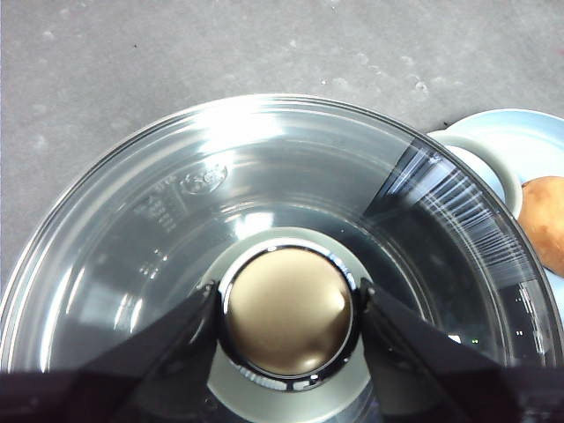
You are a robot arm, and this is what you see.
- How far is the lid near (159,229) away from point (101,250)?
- ~3.0 centimetres.
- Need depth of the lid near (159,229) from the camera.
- ~21.5 centimetres.
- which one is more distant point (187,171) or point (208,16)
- Point (208,16).
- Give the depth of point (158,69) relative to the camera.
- ~39.6 centimetres.
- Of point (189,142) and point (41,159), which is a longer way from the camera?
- Point (41,159).
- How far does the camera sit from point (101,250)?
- ~19.6 centimetres.
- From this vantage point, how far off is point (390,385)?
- ~10.6 centimetres.
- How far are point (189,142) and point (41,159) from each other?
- ~22.4 centimetres.
